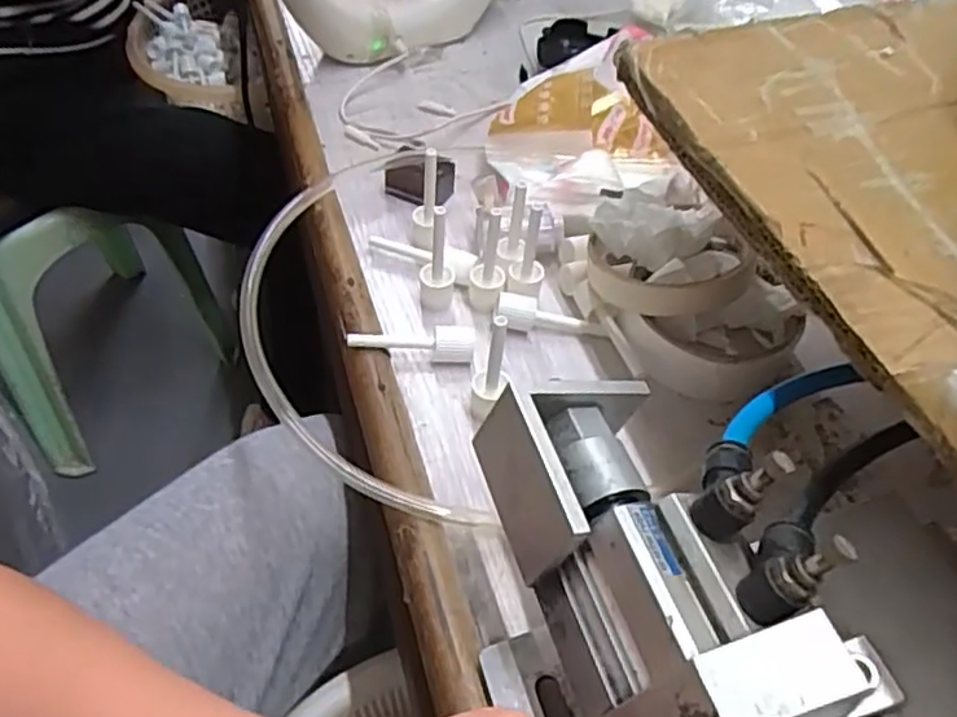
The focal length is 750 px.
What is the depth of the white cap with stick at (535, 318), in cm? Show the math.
Endpoints: (496, 309), (605, 332)
Real size ≈ 5.9 cm
Apparent size = √((605 - 496)² + (332 - 309)²) = 111 px
Depth = focal length · real size / apparent size = 750 · 5.9 / 111 = 39.9 cm
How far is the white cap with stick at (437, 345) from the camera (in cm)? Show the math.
Endpoints: (346, 344), (474, 344)
Real size ≈ 6.6 cm
Apparent size = 474 - 346 = 128 px
Depth = focal length · real size / apparent size = 750 · 6.6 / 128 = 38.7 cm
